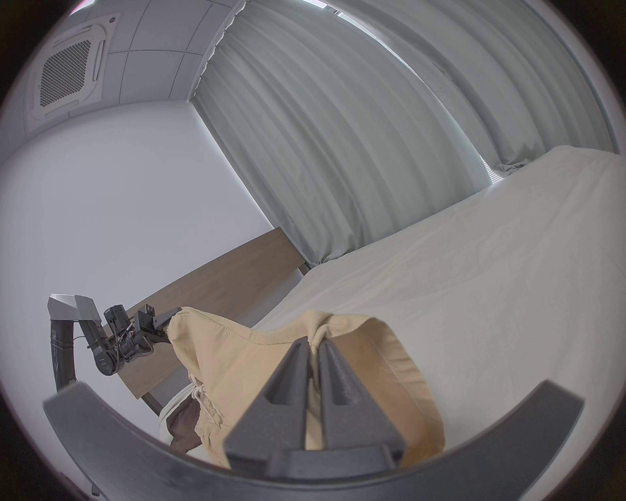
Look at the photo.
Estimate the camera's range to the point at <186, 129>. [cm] About 125.9 cm.
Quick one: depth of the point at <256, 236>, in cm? About 138.4 cm.
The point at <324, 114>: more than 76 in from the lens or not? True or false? False.
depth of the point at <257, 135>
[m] About 1.184 m.
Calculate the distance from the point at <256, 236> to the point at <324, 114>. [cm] About 104.3 cm.
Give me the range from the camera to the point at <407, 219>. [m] About 0.946 m.
